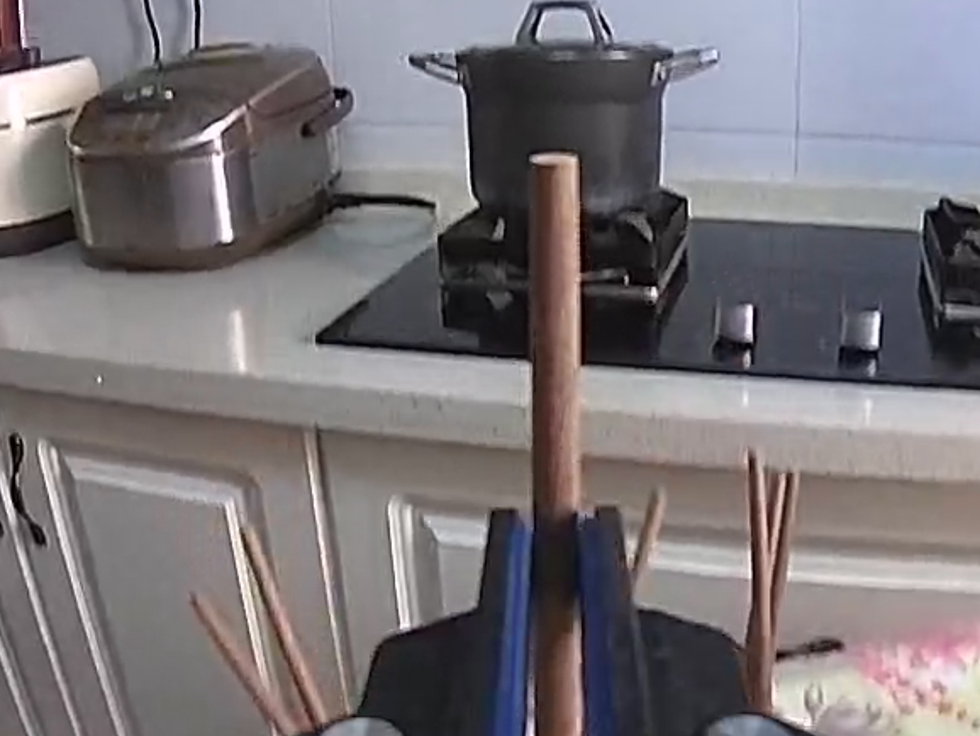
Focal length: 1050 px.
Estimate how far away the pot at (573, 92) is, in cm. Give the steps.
Actual span ≈ 25.7 cm
Edges: (468, 153), (713, 49)
Apparent span = √((713 - 468)² + (153 - 49)²) = 266 px
Distance from the camera = focal length × actual span / apparent span = 1050 × 25.7 / 266 = 101.4 cm
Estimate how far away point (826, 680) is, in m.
0.58
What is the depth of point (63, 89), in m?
1.17
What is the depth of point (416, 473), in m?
0.83
